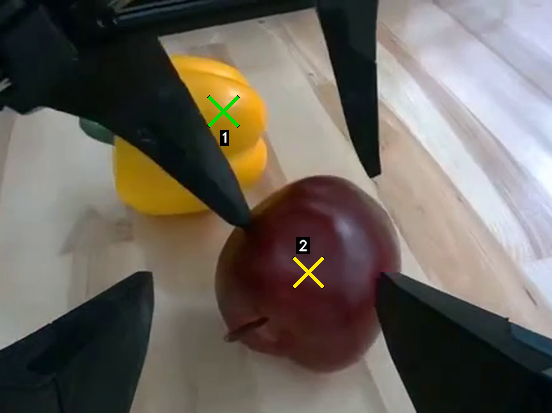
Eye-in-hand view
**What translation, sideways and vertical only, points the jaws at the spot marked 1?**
0.016 m left / 0.038 m up

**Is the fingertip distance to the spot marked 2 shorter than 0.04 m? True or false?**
True

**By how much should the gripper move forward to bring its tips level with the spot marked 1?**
~0.094 m

